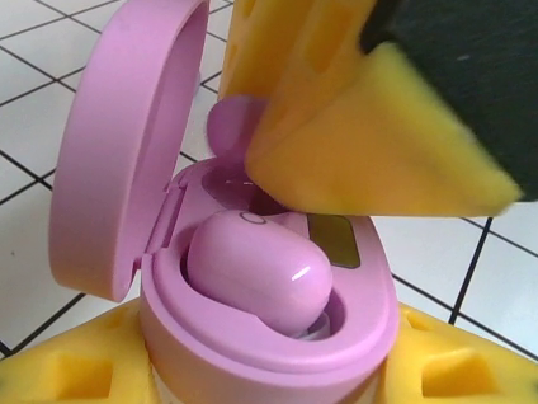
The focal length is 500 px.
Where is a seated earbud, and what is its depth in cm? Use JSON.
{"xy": [255, 266], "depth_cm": 6.8}
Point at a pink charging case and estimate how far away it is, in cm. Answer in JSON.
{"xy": [119, 195], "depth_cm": 6.4}
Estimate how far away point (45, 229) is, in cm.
34.4
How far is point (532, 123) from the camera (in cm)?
6.4
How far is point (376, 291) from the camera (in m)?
0.075
